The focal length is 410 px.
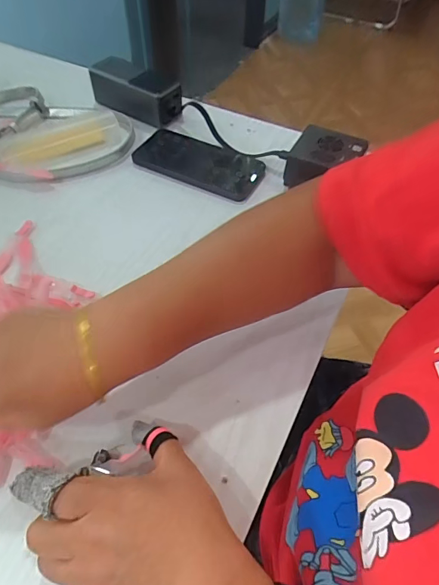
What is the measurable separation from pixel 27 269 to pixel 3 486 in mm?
199

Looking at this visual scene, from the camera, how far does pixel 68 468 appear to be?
0.298m

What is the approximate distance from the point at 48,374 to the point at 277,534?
294 millimetres

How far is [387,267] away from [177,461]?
7.46 inches

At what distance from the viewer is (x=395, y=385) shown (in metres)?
0.259

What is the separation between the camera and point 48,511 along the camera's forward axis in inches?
8.91

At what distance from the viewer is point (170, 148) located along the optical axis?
52.3 centimetres

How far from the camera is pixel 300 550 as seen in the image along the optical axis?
12.42 inches

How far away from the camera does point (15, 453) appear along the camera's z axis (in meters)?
0.293

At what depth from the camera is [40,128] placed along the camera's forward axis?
533 millimetres

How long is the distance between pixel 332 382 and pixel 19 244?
0.413 metres

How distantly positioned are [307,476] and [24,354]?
0.873ft

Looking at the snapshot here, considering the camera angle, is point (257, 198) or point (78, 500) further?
point (257, 198)

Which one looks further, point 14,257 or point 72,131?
point 72,131

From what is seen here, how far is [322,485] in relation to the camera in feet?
1.161

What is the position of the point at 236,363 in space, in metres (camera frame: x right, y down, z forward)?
(0.015, 0.062, 0.354)

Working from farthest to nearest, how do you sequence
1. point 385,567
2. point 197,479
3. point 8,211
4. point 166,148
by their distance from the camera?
point 166,148 → point 8,211 → point 197,479 → point 385,567

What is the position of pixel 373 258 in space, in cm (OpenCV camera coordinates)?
(10.4, -2.3, 27.7)

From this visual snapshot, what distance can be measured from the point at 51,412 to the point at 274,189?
14.40 inches

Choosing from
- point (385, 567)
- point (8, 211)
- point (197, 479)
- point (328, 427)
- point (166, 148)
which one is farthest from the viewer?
point (166, 148)

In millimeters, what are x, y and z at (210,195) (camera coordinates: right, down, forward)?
(-11, -115, 481)

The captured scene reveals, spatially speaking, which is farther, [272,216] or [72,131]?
[72,131]

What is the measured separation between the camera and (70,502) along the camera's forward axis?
0.760 feet
